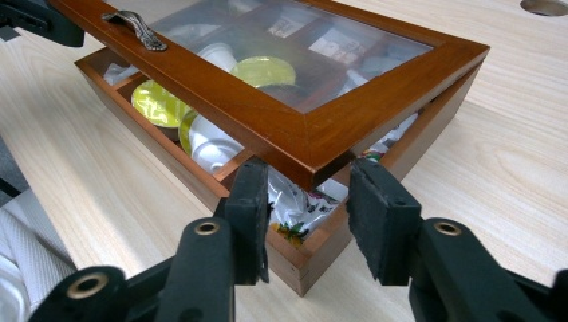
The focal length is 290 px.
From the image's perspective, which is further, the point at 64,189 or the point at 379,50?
the point at 64,189

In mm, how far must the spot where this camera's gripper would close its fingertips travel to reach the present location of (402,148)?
74

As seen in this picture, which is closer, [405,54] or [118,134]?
[405,54]

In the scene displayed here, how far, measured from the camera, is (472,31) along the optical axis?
318 mm

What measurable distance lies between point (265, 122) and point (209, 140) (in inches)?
3.63

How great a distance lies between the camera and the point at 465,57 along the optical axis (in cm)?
18.3

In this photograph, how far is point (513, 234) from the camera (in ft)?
0.58

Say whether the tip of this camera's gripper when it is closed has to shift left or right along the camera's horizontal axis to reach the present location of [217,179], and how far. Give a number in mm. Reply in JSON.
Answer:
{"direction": "left", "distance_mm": 46}

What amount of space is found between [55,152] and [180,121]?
0.434 ft

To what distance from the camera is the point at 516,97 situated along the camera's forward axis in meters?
0.25

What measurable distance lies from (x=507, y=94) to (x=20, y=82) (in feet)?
1.64

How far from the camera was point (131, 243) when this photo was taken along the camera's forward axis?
194 millimetres

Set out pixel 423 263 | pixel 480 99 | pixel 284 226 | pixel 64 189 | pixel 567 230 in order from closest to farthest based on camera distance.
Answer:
pixel 423 263
pixel 284 226
pixel 567 230
pixel 64 189
pixel 480 99

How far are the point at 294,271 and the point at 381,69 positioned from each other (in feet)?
0.44

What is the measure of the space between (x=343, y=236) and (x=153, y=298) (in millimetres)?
114

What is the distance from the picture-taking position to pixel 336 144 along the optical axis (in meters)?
0.09

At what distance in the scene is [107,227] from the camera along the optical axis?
20.3cm

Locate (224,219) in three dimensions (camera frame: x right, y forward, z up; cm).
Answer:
(-1.4, 7.2, -1.4)

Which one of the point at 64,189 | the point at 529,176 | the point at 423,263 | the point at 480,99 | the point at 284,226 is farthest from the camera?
the point at 480,99

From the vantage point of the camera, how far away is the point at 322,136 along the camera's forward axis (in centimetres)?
9.6

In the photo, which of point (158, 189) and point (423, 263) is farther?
point (158, 189)

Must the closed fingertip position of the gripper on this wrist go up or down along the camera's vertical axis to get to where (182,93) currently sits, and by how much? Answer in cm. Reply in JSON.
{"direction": "up", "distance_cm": 3.8}

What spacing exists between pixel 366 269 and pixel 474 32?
299mm

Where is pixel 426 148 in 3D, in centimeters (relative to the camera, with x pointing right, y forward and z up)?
(10.6, 21.2, 1.0)

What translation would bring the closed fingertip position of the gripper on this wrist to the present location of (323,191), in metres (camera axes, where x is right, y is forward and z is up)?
(0.015, 0.060, -0.009)

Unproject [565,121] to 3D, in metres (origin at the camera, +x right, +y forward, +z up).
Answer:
(0.224, 0.228, 0.032)

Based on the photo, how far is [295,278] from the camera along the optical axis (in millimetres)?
142
